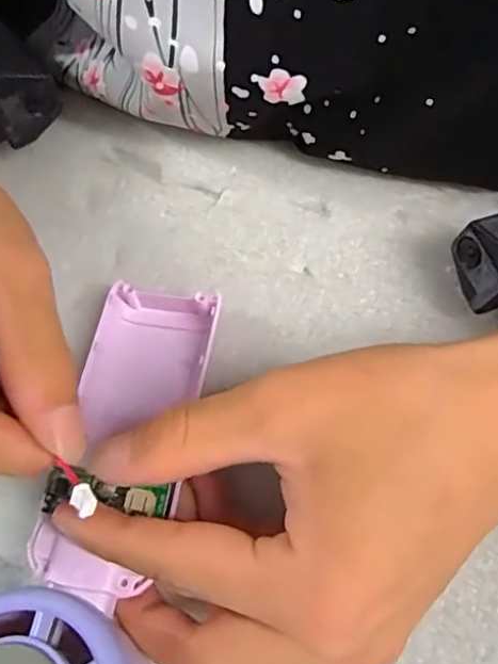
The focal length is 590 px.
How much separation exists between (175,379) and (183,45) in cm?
11.6

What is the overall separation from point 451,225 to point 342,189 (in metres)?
0.047

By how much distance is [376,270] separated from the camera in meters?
0.235

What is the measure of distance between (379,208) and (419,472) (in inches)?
5.07

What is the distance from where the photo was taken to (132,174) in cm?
25.5

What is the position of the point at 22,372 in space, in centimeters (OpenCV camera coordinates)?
(-6.1, 1.1, 16.1)

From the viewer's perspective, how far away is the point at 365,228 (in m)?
0.240

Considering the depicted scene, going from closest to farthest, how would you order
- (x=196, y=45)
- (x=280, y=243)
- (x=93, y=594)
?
(x=93, y=594), (x=196, y=45), (x=280, y=243)

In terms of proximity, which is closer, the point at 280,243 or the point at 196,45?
the point at 196,45

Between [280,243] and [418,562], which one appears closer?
[418,562]

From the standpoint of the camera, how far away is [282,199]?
24.5 cm

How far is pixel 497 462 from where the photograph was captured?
15.3 cm

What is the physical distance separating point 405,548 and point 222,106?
0.520 feet

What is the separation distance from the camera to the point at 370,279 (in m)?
0.234

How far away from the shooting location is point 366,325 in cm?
22.8

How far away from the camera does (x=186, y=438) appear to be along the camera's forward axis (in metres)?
0.154

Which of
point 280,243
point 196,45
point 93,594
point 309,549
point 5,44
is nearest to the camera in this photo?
point 309,549

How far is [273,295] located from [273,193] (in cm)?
4.5

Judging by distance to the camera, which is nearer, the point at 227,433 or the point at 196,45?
the point at 227,433

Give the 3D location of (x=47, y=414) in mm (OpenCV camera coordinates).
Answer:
(-55, 22, 162)

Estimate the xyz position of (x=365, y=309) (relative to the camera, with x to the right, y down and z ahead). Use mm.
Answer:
(45, -9, 231)

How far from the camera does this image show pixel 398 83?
0.202m
